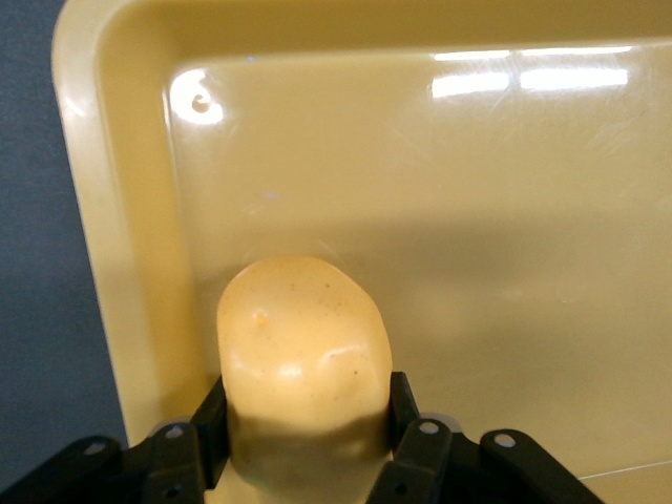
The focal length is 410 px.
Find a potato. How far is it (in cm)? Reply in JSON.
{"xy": [307, 356], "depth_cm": 12.6}
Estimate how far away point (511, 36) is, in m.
0.17
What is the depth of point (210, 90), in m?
0.16
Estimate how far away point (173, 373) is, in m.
0.15
